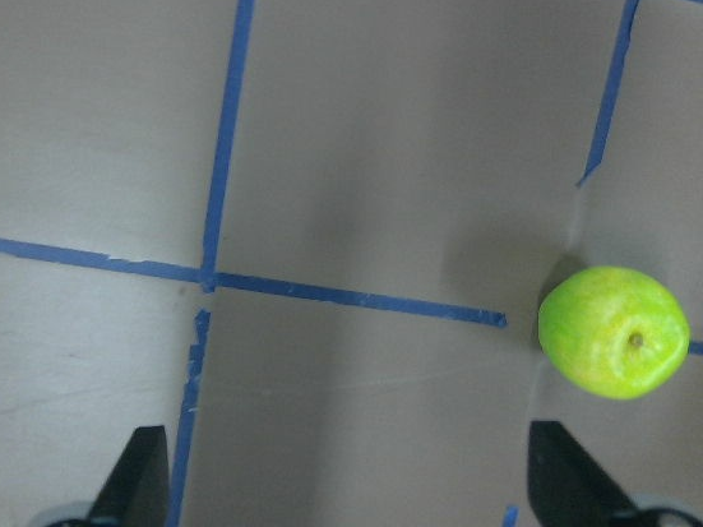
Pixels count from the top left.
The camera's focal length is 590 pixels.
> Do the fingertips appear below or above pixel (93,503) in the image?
Above
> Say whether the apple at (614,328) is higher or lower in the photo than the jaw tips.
Higher
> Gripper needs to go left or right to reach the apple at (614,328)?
Right
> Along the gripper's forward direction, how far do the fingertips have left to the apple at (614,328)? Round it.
19 cm
